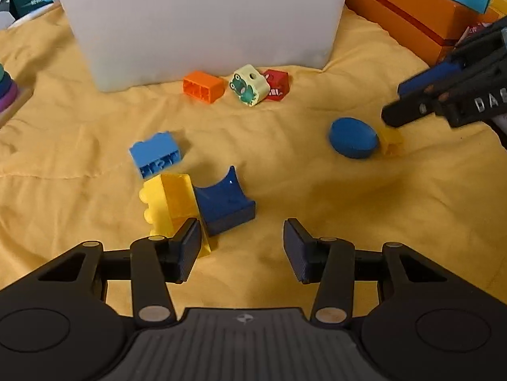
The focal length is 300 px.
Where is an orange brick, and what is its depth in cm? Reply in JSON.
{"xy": [203, 86], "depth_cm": 23.4}
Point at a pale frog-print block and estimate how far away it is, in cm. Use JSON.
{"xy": [249, 85], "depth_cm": 23.1}
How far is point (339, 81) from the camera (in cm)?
26.0
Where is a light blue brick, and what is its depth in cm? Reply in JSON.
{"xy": [156, 155], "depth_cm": 19.1}
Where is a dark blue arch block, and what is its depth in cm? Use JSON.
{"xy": [224, 204], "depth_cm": 16.8}
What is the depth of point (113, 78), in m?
0.248
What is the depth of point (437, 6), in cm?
24.9
